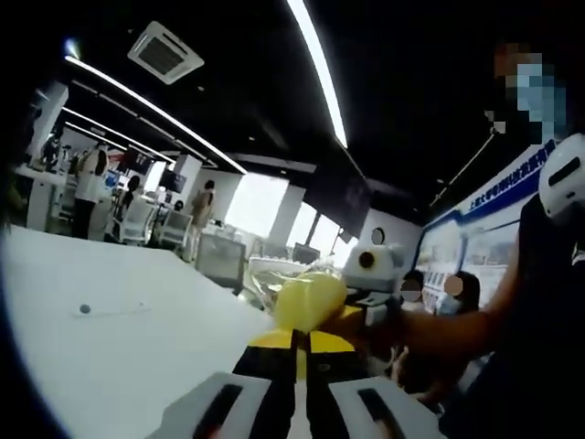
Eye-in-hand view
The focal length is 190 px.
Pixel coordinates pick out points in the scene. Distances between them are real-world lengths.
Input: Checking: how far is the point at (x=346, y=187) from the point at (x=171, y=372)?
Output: 98.5 centimetres.
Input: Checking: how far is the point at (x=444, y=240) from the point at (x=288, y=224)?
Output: 352.4 centimetres.
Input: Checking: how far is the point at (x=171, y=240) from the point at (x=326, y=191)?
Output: 266.3 centimetres.
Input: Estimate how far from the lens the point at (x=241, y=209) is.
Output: 522.3 centimetres.
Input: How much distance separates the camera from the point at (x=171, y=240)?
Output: 245.6 centimetres.
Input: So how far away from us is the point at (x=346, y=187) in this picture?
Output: 92.3 centimetres.
